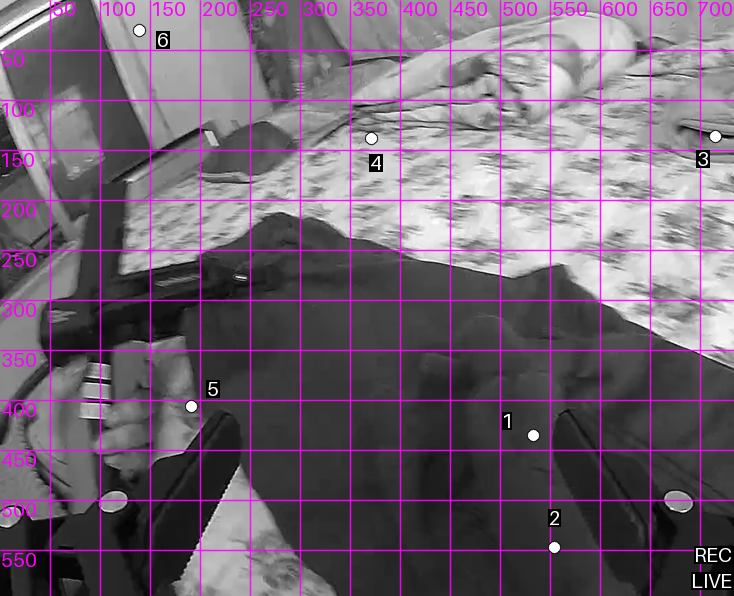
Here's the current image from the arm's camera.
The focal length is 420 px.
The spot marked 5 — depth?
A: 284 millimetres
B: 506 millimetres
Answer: A
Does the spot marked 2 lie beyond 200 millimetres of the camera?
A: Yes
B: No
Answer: B
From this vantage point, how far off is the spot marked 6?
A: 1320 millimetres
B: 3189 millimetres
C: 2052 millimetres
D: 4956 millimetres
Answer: A
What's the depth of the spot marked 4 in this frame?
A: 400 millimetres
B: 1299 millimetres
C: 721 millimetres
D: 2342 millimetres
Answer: C
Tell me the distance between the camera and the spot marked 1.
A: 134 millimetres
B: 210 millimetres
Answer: A
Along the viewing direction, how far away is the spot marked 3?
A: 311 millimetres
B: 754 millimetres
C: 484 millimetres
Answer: A
